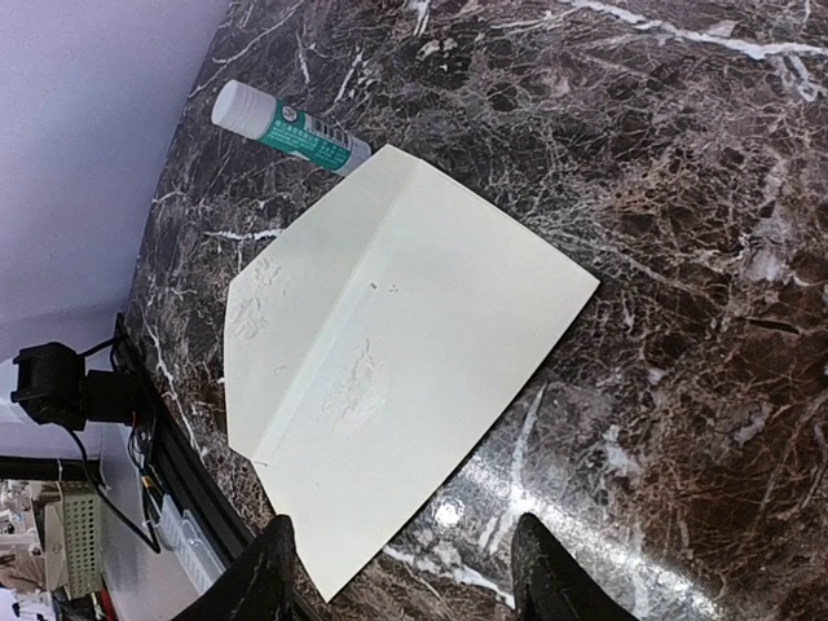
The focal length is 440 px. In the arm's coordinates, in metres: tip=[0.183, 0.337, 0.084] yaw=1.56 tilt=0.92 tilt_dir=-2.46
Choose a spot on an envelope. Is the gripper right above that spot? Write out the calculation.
Envelope: pixel (401, 311)
Where the gripper would land: (537, 484)
Offset right in the image ≈ -0.063 m
Offset up in the image ≈ 0.074 m
Image right, in the arm's axes = (cos(yaw), sin(yaw)) = (cos(1.56), sin(1.56)) = (0.011, 1.000)
Image up, in the arm's axes = (-sin(yaw), cos(yaw)) = (-1.000, 0.011)
Move = offset right × image right + offset up × image up = -0.063 × (0.011, 1.000) + 0.074 × (-1.000, 0.011) = (-0.075, -0.062) m
Target = tip + move = (0.183, 0.337) + (-0.075, -0.062) = (0.108, 0.275) m
Length of the move = √((-0.075)² + (-0.062)²) = 0.097 m
Lined up (within 0.02 m)? 0.097 ≥ 0.02, so no
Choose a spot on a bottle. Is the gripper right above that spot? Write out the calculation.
Bottle: pixel (246, 110)
Where the gripper would land: (537, 484)
Offset right in the image ≈ -0.090 m
Offset up in the image ≈ 0.160 m
Image right, in the arm's axes = (cos(yaw), sin(yaw)) = (cos(1.56), sin(1.56)) = (0.011, 1.000)
Image up, in the arm's axes = (-sin(yaw), cos(yaw)) = (-1.000, 0.011)
Move = offset right × image right + offset up × image up = -0.090 × (0.011, 1.000) + 0.160 × (-1.000, 0.011) = (-0.161, -0.088) m
Target = tip + move = (0.183, 0.337) + (-0.161, -0.088) = (0.022, 0.249) m
Length of the move = √((-0.161)² + (-0.088)²) = 0.183 m
Lined up (within 0.02 m)? 0.183 ≥ 0.02, so no
